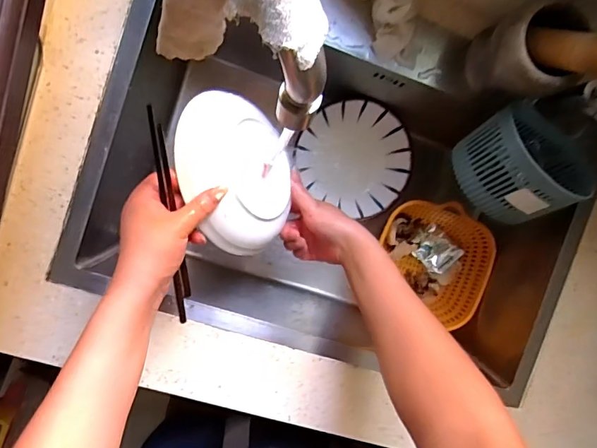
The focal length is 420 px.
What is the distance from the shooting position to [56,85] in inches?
18.76

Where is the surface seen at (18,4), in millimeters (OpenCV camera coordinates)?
(-184, -144, 276)

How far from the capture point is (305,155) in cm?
69.1

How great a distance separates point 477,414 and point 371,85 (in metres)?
0.474

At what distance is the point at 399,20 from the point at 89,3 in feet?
1.151

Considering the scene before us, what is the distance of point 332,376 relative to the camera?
0.550 meters

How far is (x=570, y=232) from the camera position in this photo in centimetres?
58.6

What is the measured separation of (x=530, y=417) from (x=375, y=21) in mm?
572

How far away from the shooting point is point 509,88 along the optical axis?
479 mm

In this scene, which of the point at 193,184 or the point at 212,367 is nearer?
the point at 193,184

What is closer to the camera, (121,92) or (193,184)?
(193,184)

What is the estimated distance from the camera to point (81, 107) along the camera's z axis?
1.580ft

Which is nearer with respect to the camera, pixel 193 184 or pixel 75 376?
pixel 75 376

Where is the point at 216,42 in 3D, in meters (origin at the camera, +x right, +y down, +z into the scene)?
(-0.056, -0.124, 0.287)

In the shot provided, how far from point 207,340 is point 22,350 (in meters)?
0.213

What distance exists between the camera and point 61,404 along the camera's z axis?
335 millimetres

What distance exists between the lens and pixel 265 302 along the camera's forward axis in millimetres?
650

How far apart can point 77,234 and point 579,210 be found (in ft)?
2.172

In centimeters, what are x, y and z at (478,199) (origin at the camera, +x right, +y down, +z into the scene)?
(23.5, -3.2, 54.9)

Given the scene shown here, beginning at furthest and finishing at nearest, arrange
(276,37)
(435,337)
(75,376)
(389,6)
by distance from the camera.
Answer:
(389,6)
(435,337)
(75,376)
(276,37)

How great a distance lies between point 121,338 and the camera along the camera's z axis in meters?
0.362

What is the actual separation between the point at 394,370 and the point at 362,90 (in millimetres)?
418

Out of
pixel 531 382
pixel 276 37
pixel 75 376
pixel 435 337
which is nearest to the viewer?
pixel 276 37
